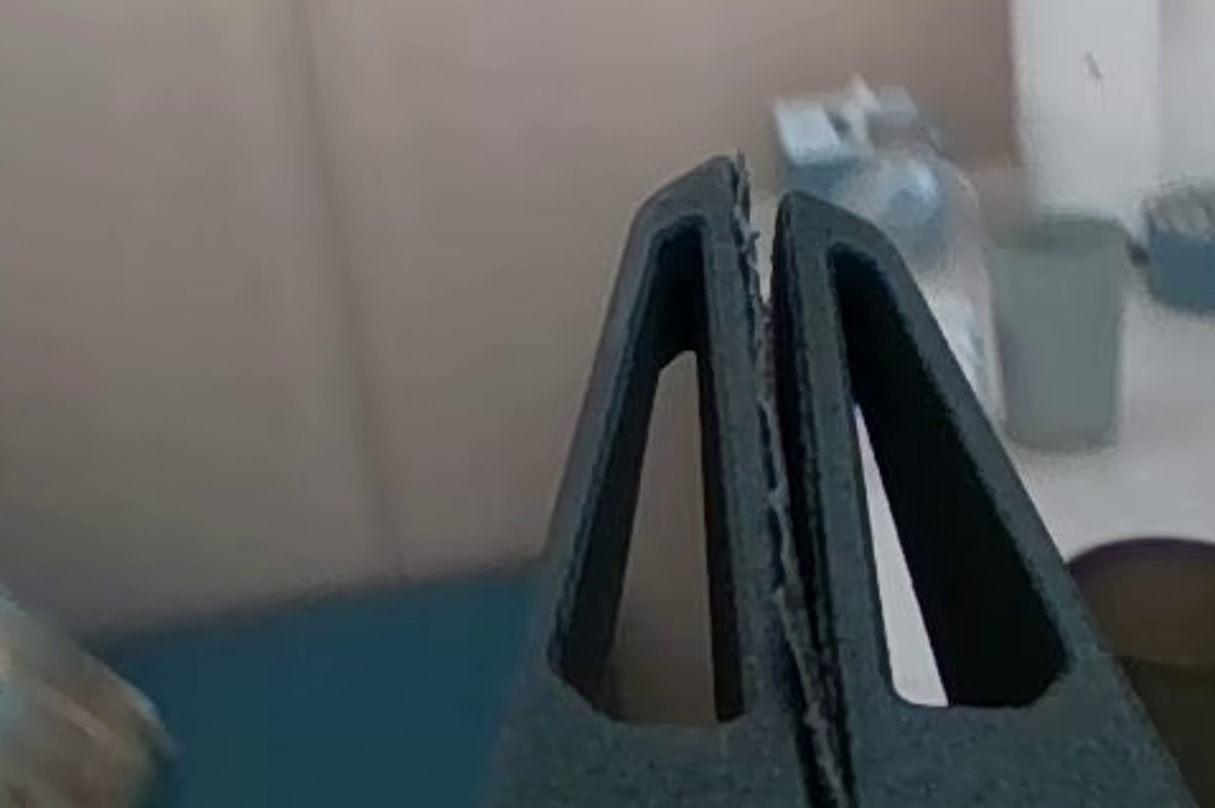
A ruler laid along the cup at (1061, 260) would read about five inches.
